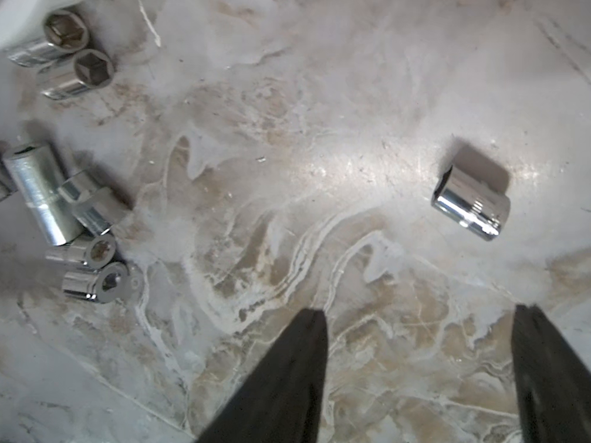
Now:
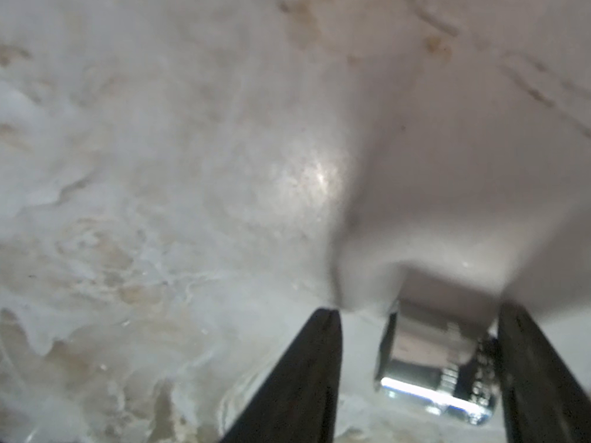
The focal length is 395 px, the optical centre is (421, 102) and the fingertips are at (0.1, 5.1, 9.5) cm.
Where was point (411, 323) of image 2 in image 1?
[460, 172]
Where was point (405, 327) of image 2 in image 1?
[456, 174]
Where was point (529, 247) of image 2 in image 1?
[532, 139]
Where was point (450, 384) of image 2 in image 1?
[476, 211]
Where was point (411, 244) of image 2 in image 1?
[464, 125]
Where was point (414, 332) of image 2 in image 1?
[461, 178]
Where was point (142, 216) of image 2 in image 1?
[306, 81]
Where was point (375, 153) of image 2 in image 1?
[457, 61]
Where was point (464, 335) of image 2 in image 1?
[489, 188]
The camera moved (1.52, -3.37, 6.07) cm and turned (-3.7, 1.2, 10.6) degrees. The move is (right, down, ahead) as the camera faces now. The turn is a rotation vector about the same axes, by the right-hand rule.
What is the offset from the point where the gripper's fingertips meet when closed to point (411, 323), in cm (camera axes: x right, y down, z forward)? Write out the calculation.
Same point in image 1: (460, 172)
Lens distortion: small
With the camera's turn undone = (460, 172) rotated by (3.7, -1.2, -10.6) degrees = (461, 138)
Disparity in y = 138 - 323 = -185 px
Pixels from centre = 138 - 102 = 36 px
Depth = (focal length * move down - pixels from centre * move ahead) / disparity = (395 * (-3.37) - 36 * 6.07) / (-185) = (-1331.15 - 218.52) / (-185) = -1549.67 / (-185) = 8.4 cm
Right of the camera ≈ -0.2 cm
Down from the camera ≈ 4.4 cm
Offset = (right, down, depth) - fingertips = (-0.2, 4.4, 8.4) - (0.1, 5.1, 9.5) = (-0.3, -0.7, -1.1) cm
Between the fingers? maybe
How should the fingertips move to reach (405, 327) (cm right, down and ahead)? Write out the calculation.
Same point in image 1: (456, 174)
Lens distortion: small
With the camera's turn undone = (456, 174) rotated by (3.7, -1.2, -10.6) degrees = (458, 141)
Disparity in y = 141 - 327 = -186 px
Pixels from centre = 141 - 102 = 39 px
Depth = (focal length * move down - pixels from centre * move ahead) / disparity = (395 * (-3.37) - 39 * 6.07) / (-186) = (-1331.15 - 236.73) / (-186) = -1567.88 / (-186) = 8.4 cm
Right of the camera ≈ -0.3 cm
Down from the camera ≈ 4.5 cm
Offset = (right, down, depth) - fingertips = (-0.3, 4.5, 8.4) - (0.1, 5.1, 9.5) = (-0.4, -0.6, -1.1) cm
Between the fingers? yes
